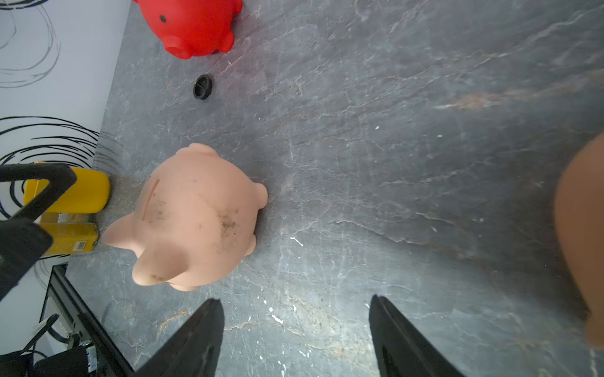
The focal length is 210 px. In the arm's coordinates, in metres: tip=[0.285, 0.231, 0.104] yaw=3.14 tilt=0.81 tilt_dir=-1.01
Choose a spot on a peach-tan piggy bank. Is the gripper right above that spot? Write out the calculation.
Peach-tan piggy bank: at (187, 231)
Where the gripper would land: (358, 274)
Gap right in the picture ≈ -0.103 m
Gap up in the picture ≈ 0.032 m
Picture right, in the arm's axes = (cos(yaw), sin(yaw)) = (cos(3.14), sin(3.14)) = (-1.000, 0.002)
Picture up, in the arm's axes = (-sin(yaw), cos(yaw)) = (-0.002, -1.000)
Move = gap right × picture right + gap up × picture up = -0.103 × (-1.000, 0.002) + 0.032 × (-0.002, -1.000) = (0.103, -0.032) m
Target = tip + move = (0.285, 0.231) + (0.103, -0.032) = (0.388, 0.199) m
Length of the move = √(0.103² + (-0.032)²) = 0.108 m
Lined up (within 0.02 m)? 0.108 ≥ 0.02, so no
